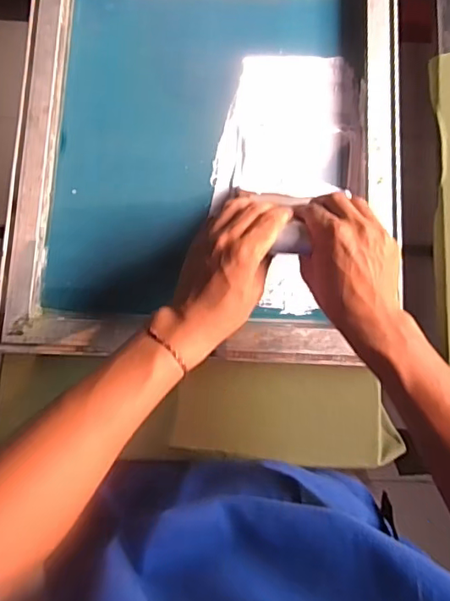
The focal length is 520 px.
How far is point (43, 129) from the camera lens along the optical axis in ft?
1.735

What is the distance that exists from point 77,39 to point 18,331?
32.9cm

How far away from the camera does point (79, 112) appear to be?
0.549 meters

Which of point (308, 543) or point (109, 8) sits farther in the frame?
point (109, 8)

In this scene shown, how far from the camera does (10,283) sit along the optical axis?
537 millimetres

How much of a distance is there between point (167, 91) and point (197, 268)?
9.16 inches

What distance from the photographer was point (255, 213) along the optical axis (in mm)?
461

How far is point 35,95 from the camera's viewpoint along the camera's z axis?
0.522 m

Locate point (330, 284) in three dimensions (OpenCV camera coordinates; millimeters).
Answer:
(91, -19, 455)

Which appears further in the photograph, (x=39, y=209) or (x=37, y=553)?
(x=39, y=209)

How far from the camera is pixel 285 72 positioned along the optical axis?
0.553 meters

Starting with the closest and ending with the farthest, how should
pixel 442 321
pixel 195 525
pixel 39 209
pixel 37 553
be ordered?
pixel 37 553 < pixel 195 525 < pixel 39 209 < pixel 442 321

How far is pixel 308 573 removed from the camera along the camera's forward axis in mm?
389

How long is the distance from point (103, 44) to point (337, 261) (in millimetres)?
367

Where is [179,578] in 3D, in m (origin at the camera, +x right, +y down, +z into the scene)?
(-0.031, 0.177, 0.404)

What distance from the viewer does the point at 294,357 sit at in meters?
0.560

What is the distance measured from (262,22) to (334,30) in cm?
8.5

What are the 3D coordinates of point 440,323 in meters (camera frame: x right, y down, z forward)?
(0.239, 0.017, 0.596)

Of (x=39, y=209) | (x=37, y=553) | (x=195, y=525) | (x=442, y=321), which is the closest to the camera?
(x=37, y=553)

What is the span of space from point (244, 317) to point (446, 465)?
7.28 inches

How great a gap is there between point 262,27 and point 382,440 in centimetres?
47.6

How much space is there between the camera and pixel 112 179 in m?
0.560

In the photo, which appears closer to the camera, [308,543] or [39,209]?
[308,543]
